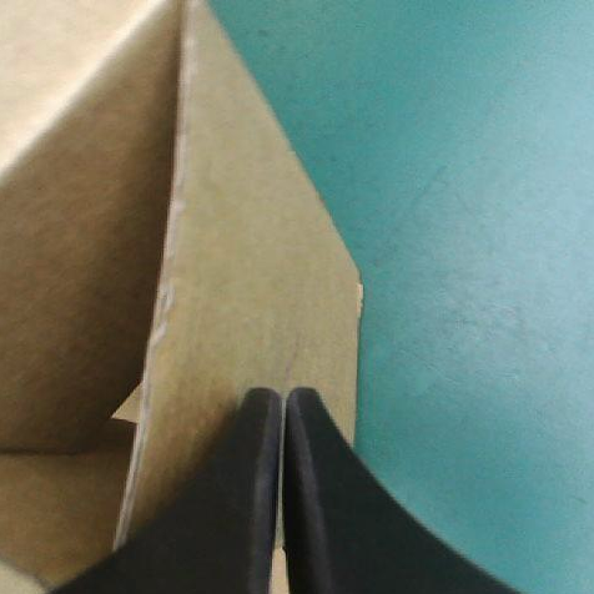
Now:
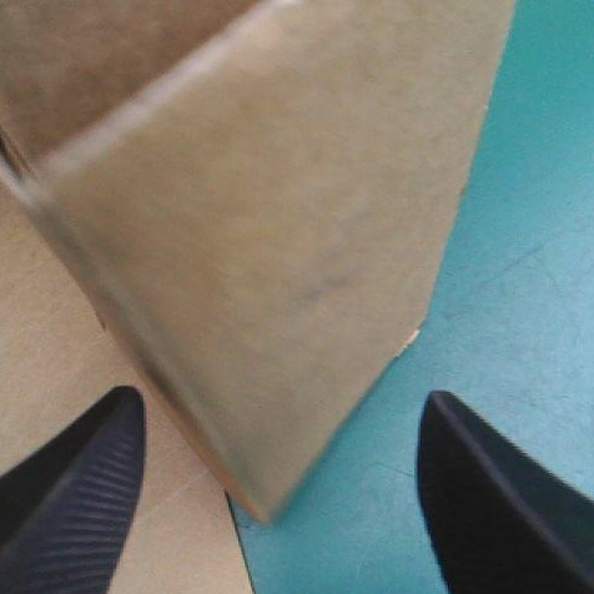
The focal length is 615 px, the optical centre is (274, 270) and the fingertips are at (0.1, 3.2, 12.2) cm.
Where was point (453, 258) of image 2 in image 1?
[368, 204]
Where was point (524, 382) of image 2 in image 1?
[454, 303]
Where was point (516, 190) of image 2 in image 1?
[406, 118]
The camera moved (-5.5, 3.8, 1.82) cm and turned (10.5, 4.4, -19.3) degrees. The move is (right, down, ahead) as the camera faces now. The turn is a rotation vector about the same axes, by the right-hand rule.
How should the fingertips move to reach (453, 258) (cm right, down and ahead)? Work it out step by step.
In image 1: (368, 204)
Lens distortion: small
With the camera's turn undone = (368, 204) rotated by (-10.5, -4.4, 19.3) degrees = (319, 342)
Disparity in x = 319 − 453 = -134 px
Pixels from centre = 319 − 274 = 45 px
Depth = (focal length × move right − pixels from centre × move ahead) ÷ disparity = (615 × (-5.5) − 45 × 1.82) ÷ (-134) = (-3382.5 − 81.9) ÷ (-134) = -3464.4 ÷ (-134) = 25.9 cm
Right of the camera = (x − centre x) × depth ÷ focal length = (453 − 274) × 25.9 ÷ 615 = 7.5 cm
Down from the camera = (y − centre y) × depth ÷ focal length = (258 − 270) × 25.9 ÷ 615 = -0.5 cm
From the fingertips = (right, down, depth) − fingertips = (7.5, -0.5, 25.9) − (0.1, 3.2, 12.2) = (7.4, -3.7, 13.7) cm
Between the fingers? no
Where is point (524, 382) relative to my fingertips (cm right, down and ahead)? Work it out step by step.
In image 1: (454, 303)
Lens distortion: small
With the camera's turn undone = (454, 303) rotated by (-10.5, -4.4, 19.3) degrees = (370, 466)
Disparity in x = 370 − 524 = -154 px
Pixels from centre = 370 − 274 = 96 px
Depth = (focal length × move right − pixels from centre × move ahead) ÷ disparity = (615 × (-5.5) − 96 × 1.82) ÷ (-154) = (-3382.5 − 174.72) ÷ (-154) = -3557.22 ÷ (-154) = 23.1 cm
Right of the camera = (x − centre x) × depth ÷ focal length = (524 − 274) × 23.1 ÷ 615 = 9.4 cm
Down from the camera = (y − centre y) × depth ÷ focal length = (382 − 270) × 23.1 ÷ 615 = 4.2 cm
From the fingertips = (right, down, depth) − fingertips = (9.4, 4.2, 23.1) − (0.1, 3.2, 12.2) = (9.3, 1.0, 10.9) cm
Between the fingers? no
